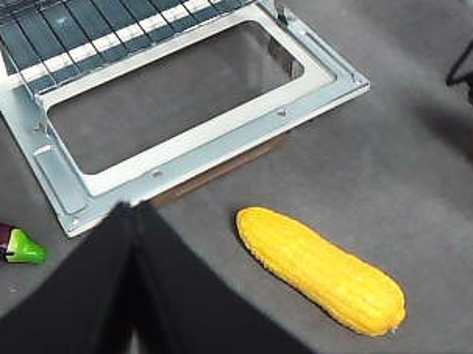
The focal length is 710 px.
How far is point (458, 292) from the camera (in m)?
0.54
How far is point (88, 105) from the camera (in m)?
0.67
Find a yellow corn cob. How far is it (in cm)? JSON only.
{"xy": [347, 287], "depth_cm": 50.3}
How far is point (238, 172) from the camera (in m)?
0.61
